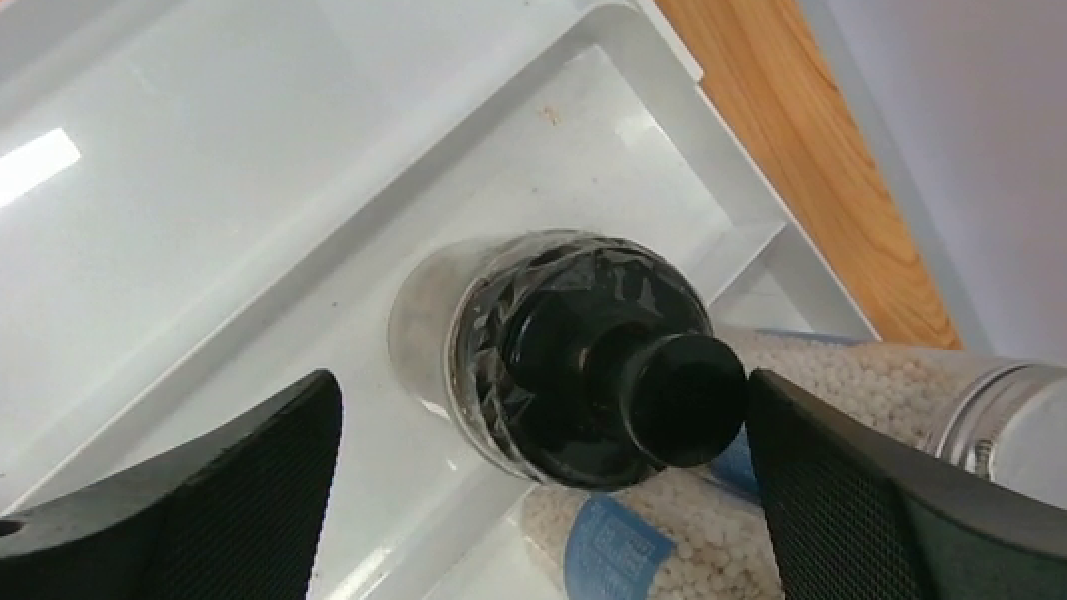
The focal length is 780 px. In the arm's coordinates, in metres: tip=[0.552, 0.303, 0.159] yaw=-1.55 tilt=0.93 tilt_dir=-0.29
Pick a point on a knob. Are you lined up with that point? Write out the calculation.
Knob: pixel (589, 357)
Where the gripper would land, going straight down: (529, 383)
Offset right in the picture: about 0.008 m
Offset up in the picture: about 0.006 m
Picture right, in the arm's axes = (cos(yaw), sin(yaw)) = (cos(-1.55), sin(-1.55)) = (0.021, -1.000)
Picture up, in the arm's axes = (-sin(yaw), cos(yaw)) = (1.000, 0.021)
Move = offset right * picture right + offset up * picture up = 0.008 * (0.021, -1.000) + 0.006 * (1.000, 0.021) = (0.006, -0.008) m
New position = tip + move = (0.552, 0.303) + (0.006, -0.008) = (0.558, 0.295) m
Distance to move = sqrt(0.006^2 + (-0.008)^2) = 0.010 m
Lined up (within 0.02 m)? 0.010 < 0.02, so yes
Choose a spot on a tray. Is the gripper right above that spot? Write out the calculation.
Tray: pixel (219, 67)
Where the gripper would land, going straight down: (529, 383)
Offset right in the picture: about -0.060 m
Offset up in the picture: about 0.088 m
Picture right, in the arm's axes = (cos(yaw), sin(yaw)) = (cos(-1.55), sin(-1.55)) = (0.021, -1.000)
Picture up, in the arm's axes = (-sin(yaw), cos(yaw)) = (1.000, 0.021)
Move = offset right * picture right + offset up * picture up = -0.060 * (0.021, -1.000) + 0.088 * (1.000, 0.021) = (0.087, 0.062) m
New position = tip + move = (0.552, 0.303) + (0.087, 0.062) = (0.639, 0.365) m
Distance to move = sqrt(0.087^2 + 0.062^2) = 0.107 m
Lined up (within 0.02 m)? 0.107 >= 0.02, so no
